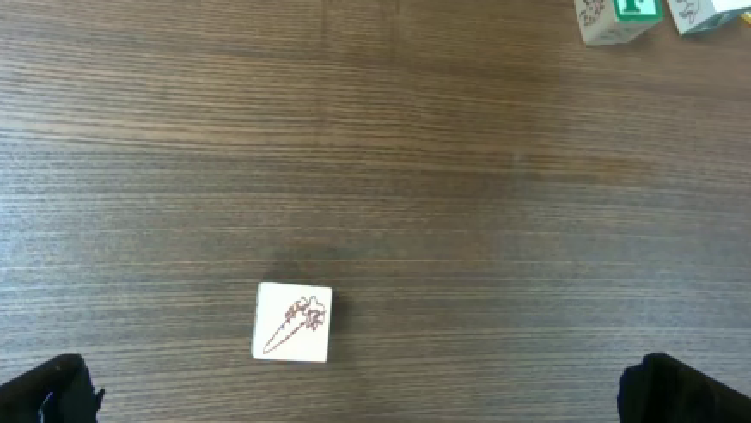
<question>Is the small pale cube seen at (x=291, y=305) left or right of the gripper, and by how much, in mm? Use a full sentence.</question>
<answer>The side offset from the fingertips to the small pale cube seen at (x=291, y=305) works out to 30 mm left.</answer>
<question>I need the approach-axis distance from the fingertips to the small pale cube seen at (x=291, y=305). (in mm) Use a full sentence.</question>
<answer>Depth-wise, along the approach, the small pale cube seen at (x=291, y=305) lies in front of the fingers by 110 mm.</answer>
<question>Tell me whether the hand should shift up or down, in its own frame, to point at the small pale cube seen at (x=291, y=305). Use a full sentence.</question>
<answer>To aim directly at the small pale cube seen at (x=291, y=305), the end effector must shift, in its own frame, down.</answer>
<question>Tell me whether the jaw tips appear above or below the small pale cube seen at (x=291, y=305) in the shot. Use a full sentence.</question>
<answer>The jaw tips appear below the small pale cube seen at (x=291, y=305) in the shot.</answer>
